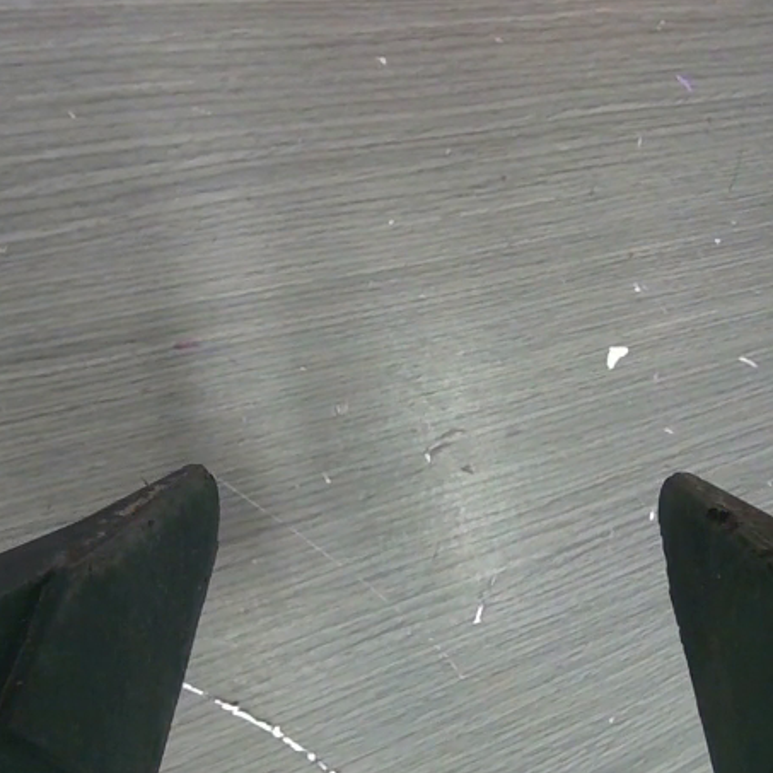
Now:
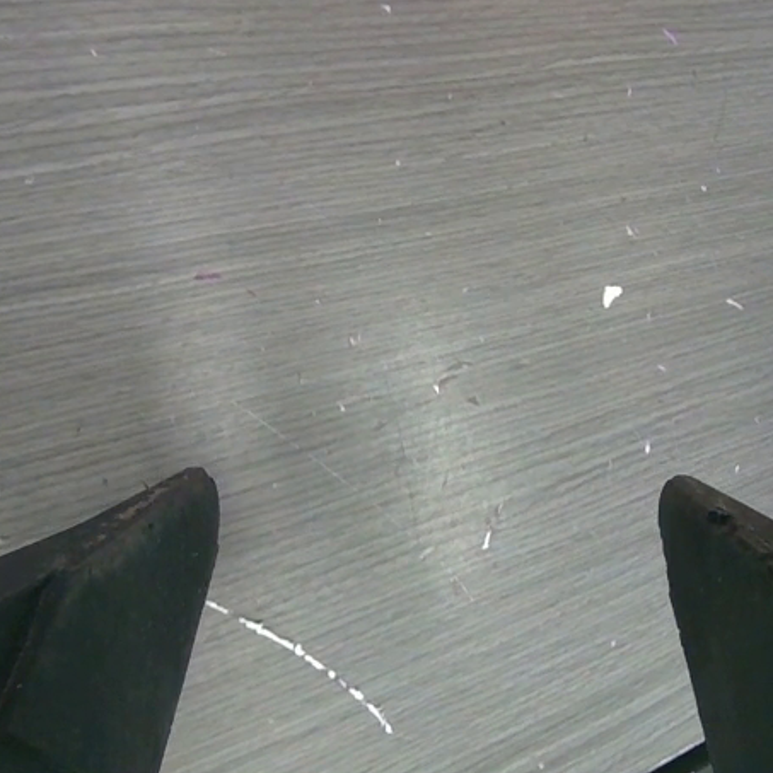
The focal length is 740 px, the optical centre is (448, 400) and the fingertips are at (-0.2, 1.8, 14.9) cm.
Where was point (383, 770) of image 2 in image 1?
out of view
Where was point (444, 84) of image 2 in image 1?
[442, 138]
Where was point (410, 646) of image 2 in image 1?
[395, 726]
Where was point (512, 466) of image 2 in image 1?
[508, 537]
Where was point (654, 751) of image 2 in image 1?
out of view
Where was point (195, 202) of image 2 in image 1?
[176, 267]
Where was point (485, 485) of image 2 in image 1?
[478, 557]
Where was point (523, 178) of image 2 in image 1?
[523, 235]
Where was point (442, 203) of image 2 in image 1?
[437, 264]
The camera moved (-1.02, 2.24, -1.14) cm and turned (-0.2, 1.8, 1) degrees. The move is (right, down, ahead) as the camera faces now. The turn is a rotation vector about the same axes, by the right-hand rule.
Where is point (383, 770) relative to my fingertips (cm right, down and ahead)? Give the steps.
In image 1: out of view, so can't triangulate
Estimated depth ≈ 24.9 cm
Right of the camera = (x - centre x) · depth / focal length = (383 - 448) · 24.9 / 740 = -2.2 cm
Down from the camera = (y - centre y) · depth / focal length = (770 - 400) · 24.9 / 740 = 12.4 cm
From the fingertips = (right, down, depth) - fingertips = (-2.2, 12.4, 24.9) - (-0.2, 1.8, 14.9) = (-2.0, 10.6, 10.0) cm
Would the fingertips close on that exact spot? no
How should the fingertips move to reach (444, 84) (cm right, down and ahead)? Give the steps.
In image 1: (442, 138)
Lens distortion: small
With the camera's turn undone = (442, 138) rotated by (0.2, -1.8, -1) degrees = (414, 135)
Disparity in y = 135 - 84 = 51 px
Pixels from centre = 135 - 400 = -265 px
Depth = (focal length · move down - pixels from centre · move ahead) / disparity = (740 · 2.24 - (-265) · (-1.14)) / 51 = (1657.6 - 302.1) / 51 = 1355.5 / 51 = 26.6 cm
Right of the camera = (x - centre x) · depth / focal length = (444 - 448) · 26.6 / 740 = -0.1 cm
Down from the camera = (y - centre y) · depth / focal length = (84 - 400) · 26.6 / 740 = -11.4 cm
From the fingertips = (right, down, depth) - fingertips = (-0.1, -11.4, 26.6) - (-0.2, 1.8, 14.9) = (0.1, -13.2, 11.7) cm
Would the fingertips close on that exact spot? no
